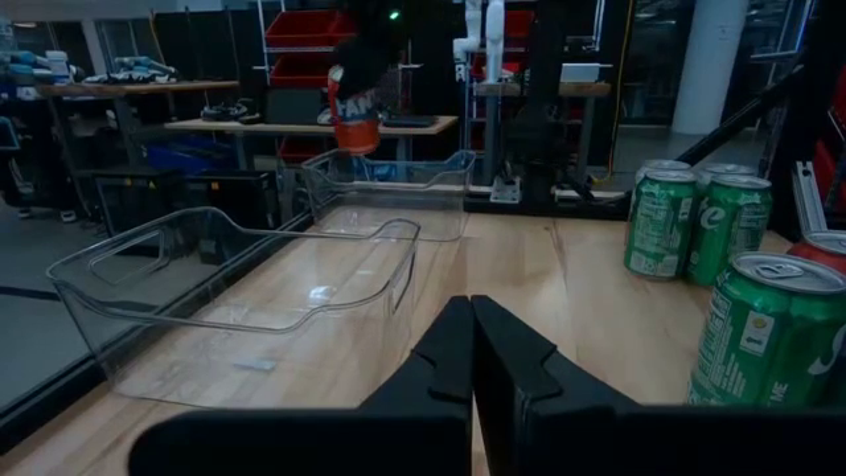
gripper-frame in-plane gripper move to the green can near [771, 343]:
187 millimeters to the right; 81 millimeters down
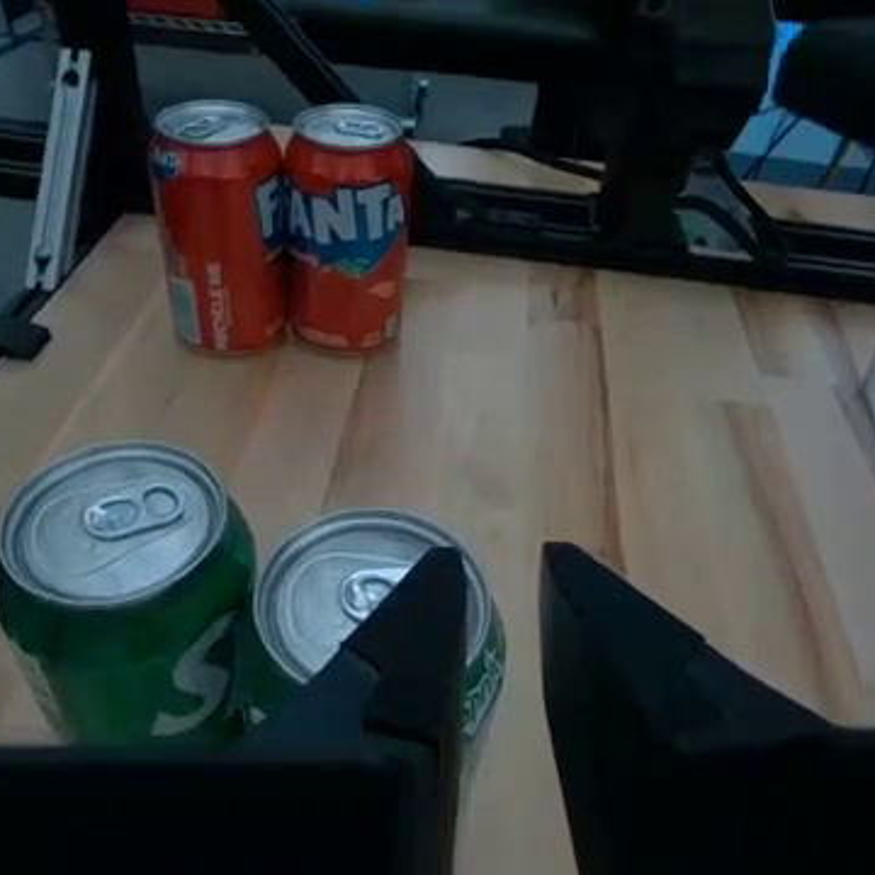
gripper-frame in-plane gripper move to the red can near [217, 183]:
102 millimeters to the left; 39 millimeters up
